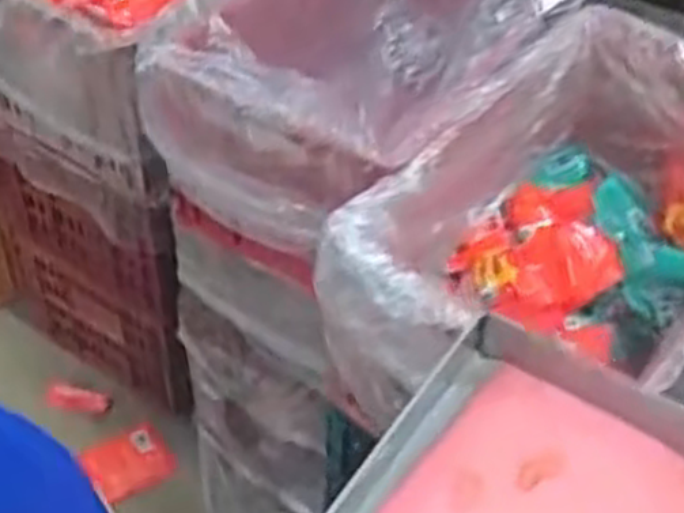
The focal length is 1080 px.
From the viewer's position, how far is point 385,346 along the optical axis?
0.947 m

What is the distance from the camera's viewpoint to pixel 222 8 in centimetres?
120.1

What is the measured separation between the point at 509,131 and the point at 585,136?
0.537ft

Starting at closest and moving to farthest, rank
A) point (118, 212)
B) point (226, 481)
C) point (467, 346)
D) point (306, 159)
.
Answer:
1. point (467, 346)
2. point (306, 159)
3. point (118, 212)
4. point (226, 481)

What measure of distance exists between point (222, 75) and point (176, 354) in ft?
2.099

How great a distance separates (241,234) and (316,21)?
0.311 m

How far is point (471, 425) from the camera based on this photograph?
2.698ft

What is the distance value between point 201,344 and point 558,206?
55.2 centimetres

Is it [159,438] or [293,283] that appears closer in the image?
[293,283]

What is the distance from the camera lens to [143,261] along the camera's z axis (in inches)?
58.22

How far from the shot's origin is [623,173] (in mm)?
1268

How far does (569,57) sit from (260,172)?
354mm

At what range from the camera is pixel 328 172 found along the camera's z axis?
1.072 m

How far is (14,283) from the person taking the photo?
1805 millimetres

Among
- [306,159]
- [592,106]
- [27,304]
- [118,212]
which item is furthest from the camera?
[27,304]

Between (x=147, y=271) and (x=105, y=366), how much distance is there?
33.6 centimetres

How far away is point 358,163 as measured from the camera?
1.047 metres

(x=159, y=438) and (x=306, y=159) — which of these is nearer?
(x=306, y=159)

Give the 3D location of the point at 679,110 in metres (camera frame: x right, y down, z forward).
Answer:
(0.357, -0.156, 1.180)

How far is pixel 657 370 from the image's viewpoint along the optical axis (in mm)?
874

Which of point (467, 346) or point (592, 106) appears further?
point (592, 106)

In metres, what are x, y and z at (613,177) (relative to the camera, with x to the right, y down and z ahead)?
(0.312, -0.092, 1.276)

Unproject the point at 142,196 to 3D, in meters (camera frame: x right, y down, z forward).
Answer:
(-0.254, -0.076, 1.357)
